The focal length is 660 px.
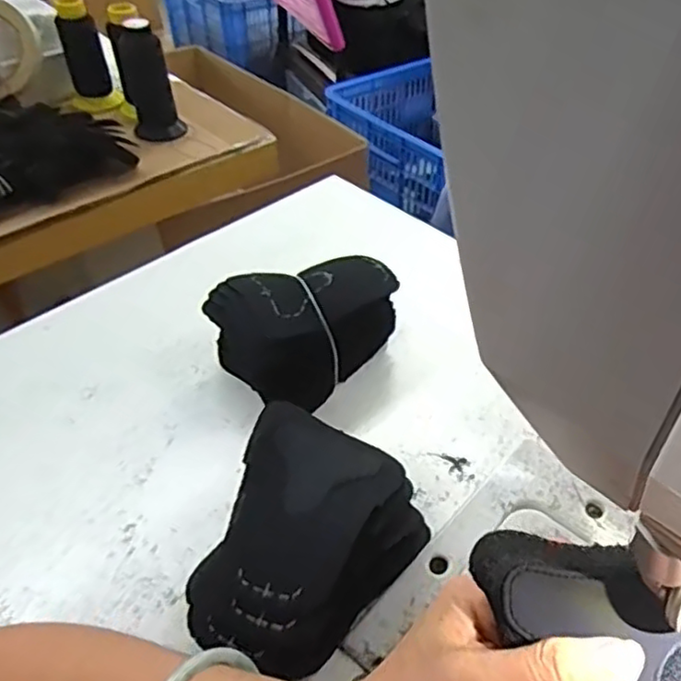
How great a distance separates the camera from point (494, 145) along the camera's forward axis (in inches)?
4.88

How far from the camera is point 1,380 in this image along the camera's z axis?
0.565 metres

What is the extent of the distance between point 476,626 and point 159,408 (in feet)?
1.188

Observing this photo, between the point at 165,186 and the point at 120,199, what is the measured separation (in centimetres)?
5.4

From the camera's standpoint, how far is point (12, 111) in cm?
70.4

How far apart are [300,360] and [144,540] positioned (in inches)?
6.50

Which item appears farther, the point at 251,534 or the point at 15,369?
the point at 15,369

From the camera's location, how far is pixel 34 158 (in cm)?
72.1

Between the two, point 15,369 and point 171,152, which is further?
point 171,152

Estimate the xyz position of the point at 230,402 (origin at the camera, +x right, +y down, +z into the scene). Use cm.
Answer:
(-8.7, 5.2, 55.0)

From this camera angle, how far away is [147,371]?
570 mm

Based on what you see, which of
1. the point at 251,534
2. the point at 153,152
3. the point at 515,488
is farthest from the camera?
the point at 153,152

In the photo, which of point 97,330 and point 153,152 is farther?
point 153,152

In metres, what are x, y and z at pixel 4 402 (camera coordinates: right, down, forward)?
(-0.258, 0.050, 0.548)

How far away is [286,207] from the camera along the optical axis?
72.7cm

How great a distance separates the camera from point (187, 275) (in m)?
0.652

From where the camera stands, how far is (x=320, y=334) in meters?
0.510

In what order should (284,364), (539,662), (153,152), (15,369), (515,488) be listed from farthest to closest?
(153,152) → (15,369) → (284,364) → (515,488) → (539,662)

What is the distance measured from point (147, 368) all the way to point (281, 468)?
20.3 cm

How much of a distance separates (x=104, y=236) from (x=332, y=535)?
0.516 metres

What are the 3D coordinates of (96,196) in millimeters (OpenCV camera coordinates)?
(-250, -148, 735)

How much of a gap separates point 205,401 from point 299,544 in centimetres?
19.2

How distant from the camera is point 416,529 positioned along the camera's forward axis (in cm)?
40.8
